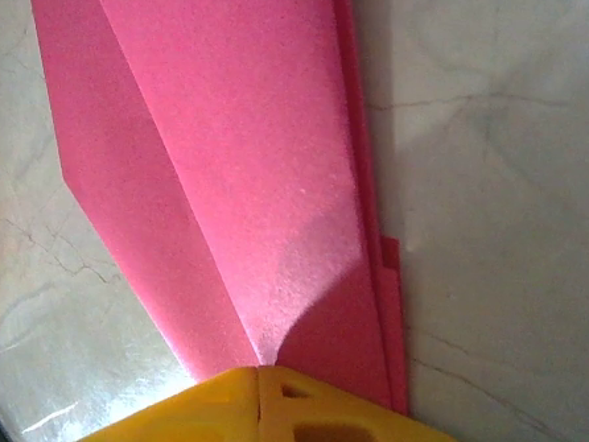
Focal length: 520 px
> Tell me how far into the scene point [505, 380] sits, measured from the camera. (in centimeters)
~6.3 cm
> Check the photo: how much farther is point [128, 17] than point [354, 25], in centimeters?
~2.6 cm
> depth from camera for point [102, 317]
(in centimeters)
~14.3 cm
